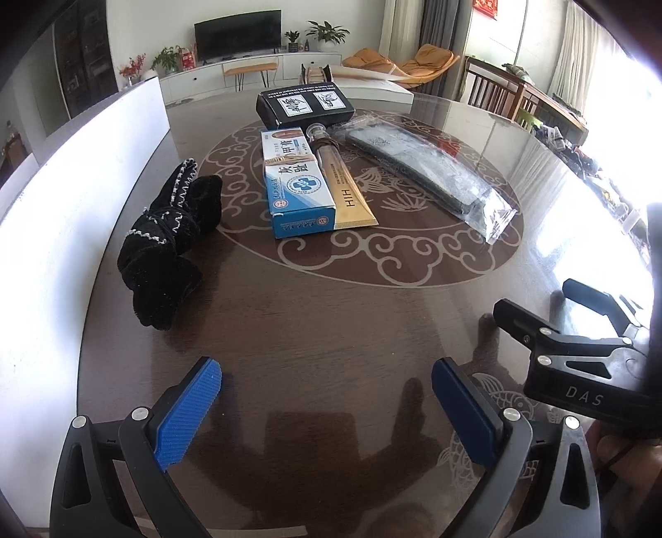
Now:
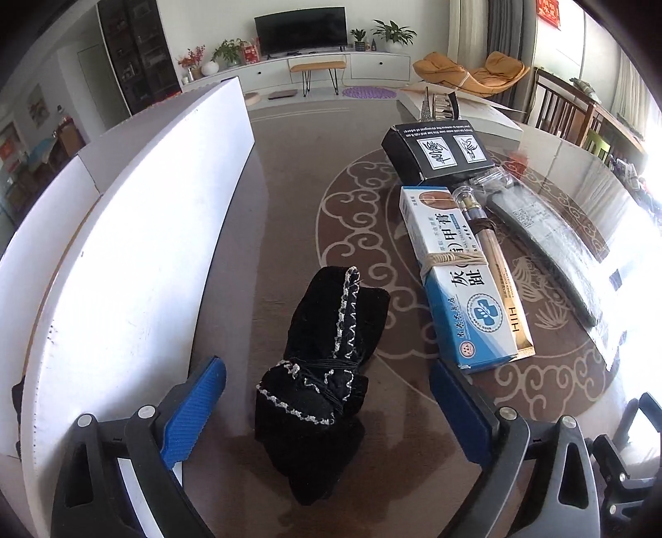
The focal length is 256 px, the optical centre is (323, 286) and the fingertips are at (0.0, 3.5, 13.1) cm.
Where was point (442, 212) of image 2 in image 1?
[287, 139]
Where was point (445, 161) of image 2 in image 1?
[301, 110]
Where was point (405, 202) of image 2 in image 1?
[261, 140]
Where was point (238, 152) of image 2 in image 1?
[152, 131]
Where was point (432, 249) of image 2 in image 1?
[268, 158]
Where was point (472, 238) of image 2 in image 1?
[307, 149]
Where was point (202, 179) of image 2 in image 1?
[121, 148]
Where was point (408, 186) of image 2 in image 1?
[267, 131]
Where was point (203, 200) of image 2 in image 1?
[122, 161]
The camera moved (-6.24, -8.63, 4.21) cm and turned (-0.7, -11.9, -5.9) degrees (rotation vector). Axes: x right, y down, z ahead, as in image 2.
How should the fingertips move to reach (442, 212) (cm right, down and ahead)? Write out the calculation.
Same point in image 1: (287, 139)
Lens distortion: too large to triangulate
Estimated depth: about 16.6 cm
Right of the camera: about 8.6 cm
Down from the camera: about -5.4 cm
Offset = (right, down, depth) - fingertips = (8.6, -5.4, 16.6) - (0.0, 3.5, 13.1) = (8.6, -8.9, 3.5) cm
Between the fingers? no
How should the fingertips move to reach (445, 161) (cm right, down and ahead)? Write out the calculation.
Same point in image 1: (301, 110)
Lens distortion: too large to triangulate
Estimated depth: about 18.4 cm
Right of the camera: about 10.6 cm
Down from the camera: about -10.8 cm
Offset = (right, down, depth) - fingertips = (10.6, -10.8, 18.4) - (0.0, 3.5, 13.1) = (10.6, -14.3, 5.3) cm
Between the fingers? no
